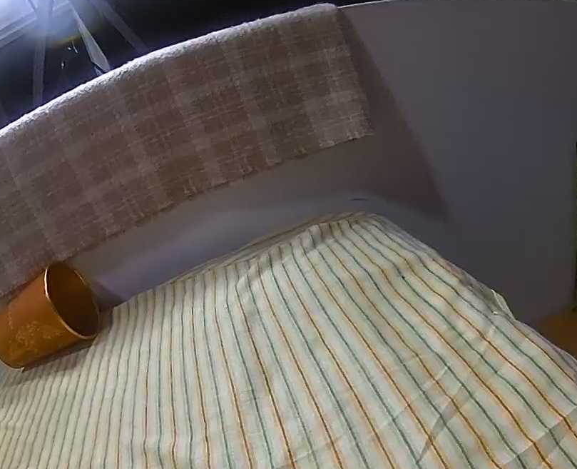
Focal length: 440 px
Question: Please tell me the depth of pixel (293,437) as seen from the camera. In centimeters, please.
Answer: 17.9 cm

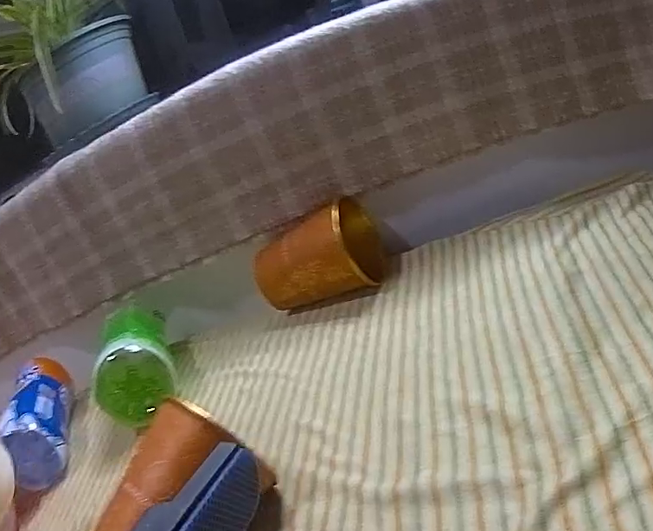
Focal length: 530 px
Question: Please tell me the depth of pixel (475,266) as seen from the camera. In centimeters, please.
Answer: 35.7 cm

